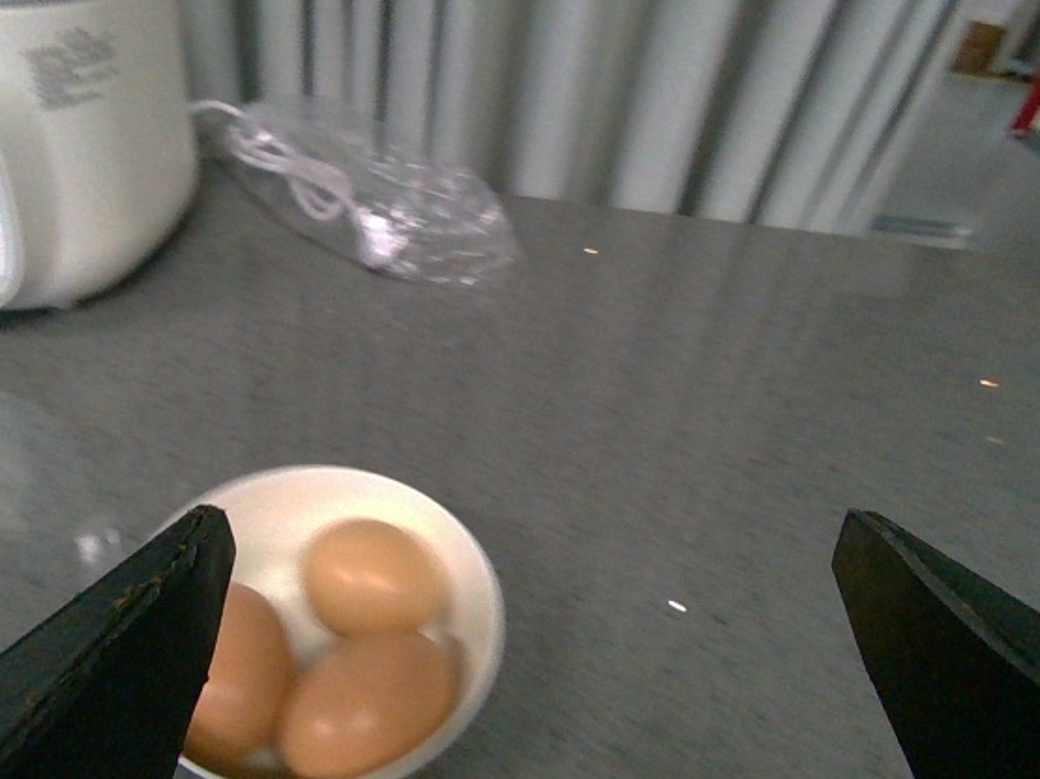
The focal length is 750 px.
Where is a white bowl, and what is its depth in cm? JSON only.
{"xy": [278, 508], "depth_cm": 28.1}
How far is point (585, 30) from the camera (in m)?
0.545
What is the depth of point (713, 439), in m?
0.408
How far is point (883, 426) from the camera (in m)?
0.439
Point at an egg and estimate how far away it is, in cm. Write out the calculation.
Pixel: (377, 695)
Endpoints: (291, 769), (436, 644)
Size in the image = sqrt((436 - 291)**2 + (769 - 644)**2) = 191 px
Actual size ~ 5.7 cm
Depth = focal length * actual size / size in the image = 750 * 5.7 / 191 = 22.4 cm
